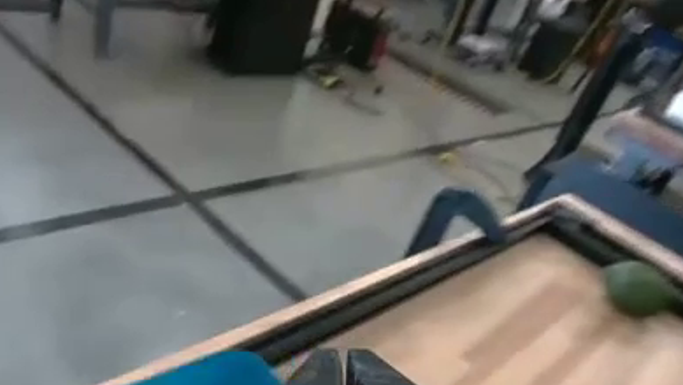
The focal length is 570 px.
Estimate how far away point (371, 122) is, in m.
3.556
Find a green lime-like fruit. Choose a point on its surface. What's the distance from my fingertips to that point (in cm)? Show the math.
Where the fingertips would meet: pixel (347, 378), depth ~ 11.0 cm
Green lime-like fruit: pixel (639, 290), depth ~ 59.7 cm
Ahead = object depth - fingertip depth = 59.7 - 11.0 = 48.7 cm
Right of the fingertips ~ 35.5 cm
Down from the fingertips ~ -0.7 cm
Total distance = sqrt(ahead**2 + right**2 + down**2) = sqrt(48.7**2 + 35.5**2 + (-0.7)**2) = 60.3 cm
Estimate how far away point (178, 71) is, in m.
3.377
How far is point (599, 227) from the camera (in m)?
0.750
